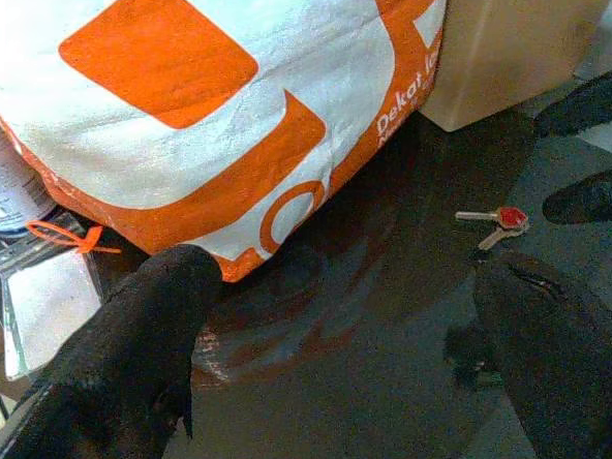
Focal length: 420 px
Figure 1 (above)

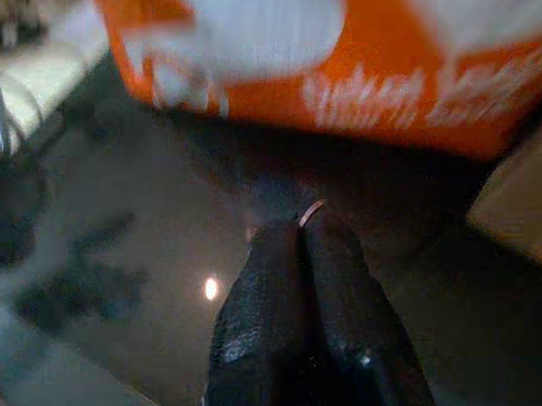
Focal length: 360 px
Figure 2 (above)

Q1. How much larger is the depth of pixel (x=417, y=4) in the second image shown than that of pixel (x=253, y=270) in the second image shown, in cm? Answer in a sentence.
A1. Along the viewing axis, pixel (x=417, y=4) in the second image shown lies beyond pixel (x=253, y=270) in the second image shown by 5.8 centimeters.

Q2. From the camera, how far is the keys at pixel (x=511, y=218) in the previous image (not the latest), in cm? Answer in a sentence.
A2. The camera sees the keys at pixel (x=511, y=218) in the previous image (not the latest) at a depth of 32.2 centimeters.

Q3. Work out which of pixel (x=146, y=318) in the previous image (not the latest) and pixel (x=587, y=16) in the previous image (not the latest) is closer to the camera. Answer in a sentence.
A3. Out of pixel (x=146, y=318) in the previous image (not the latest) and pixel (x=587, y=16) in the previous image (not the latest), closest to the camera is pixel (x=146, y=318) in the previous image (not the latest).

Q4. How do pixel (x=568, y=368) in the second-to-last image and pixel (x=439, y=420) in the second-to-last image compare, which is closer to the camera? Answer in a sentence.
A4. Weighing pixel (x=568, y=368) in the second-to-last image against pixel (x=439, y=420) in the second-to-last image for camera distance, the nearer is pixel (x=568, y=368) in the second-to-last image.

